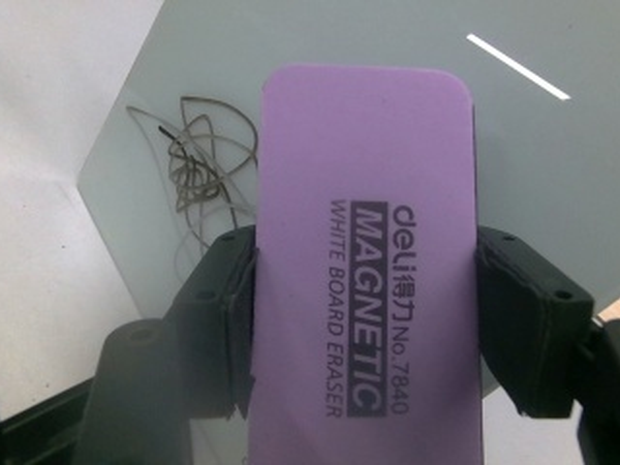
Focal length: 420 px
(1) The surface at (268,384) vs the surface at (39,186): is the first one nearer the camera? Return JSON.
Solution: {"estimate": true}
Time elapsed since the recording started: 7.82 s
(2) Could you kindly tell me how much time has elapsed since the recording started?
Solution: 7.82 s
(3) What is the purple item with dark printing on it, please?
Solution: A magnetic whiteboard eraser
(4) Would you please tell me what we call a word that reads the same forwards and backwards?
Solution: A palindrome
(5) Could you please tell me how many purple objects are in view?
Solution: There is one purple object in view.
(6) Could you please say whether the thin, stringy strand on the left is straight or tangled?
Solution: Tangled
